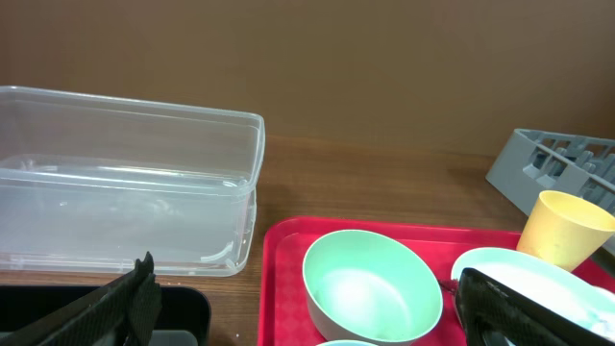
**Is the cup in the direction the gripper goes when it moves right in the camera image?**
yes

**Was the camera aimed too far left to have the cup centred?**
yes

